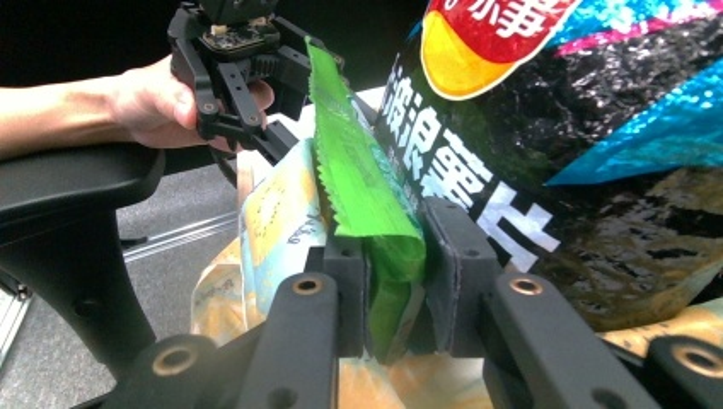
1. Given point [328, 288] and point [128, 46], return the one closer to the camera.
Point [328, 288]
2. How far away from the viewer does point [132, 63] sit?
About 97.4 cm
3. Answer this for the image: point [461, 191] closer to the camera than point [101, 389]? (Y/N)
Y
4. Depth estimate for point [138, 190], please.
About 27.4 cm
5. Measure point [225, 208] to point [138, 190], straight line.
About 120.1 cm
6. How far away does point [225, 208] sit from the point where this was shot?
About 142.3 cm
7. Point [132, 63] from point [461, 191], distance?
About 114.4 cm
